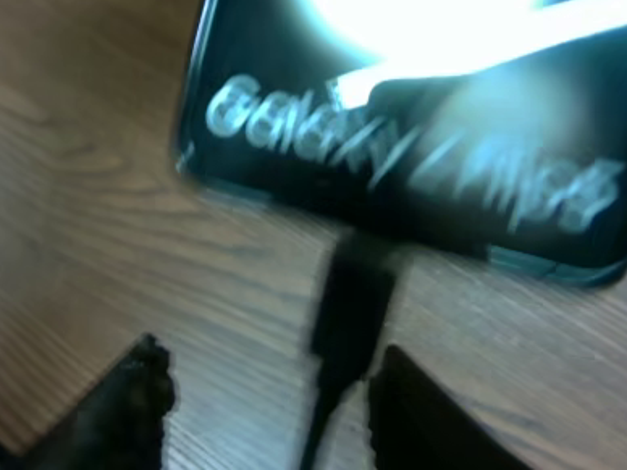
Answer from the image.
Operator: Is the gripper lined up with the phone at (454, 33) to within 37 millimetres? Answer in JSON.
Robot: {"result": false}
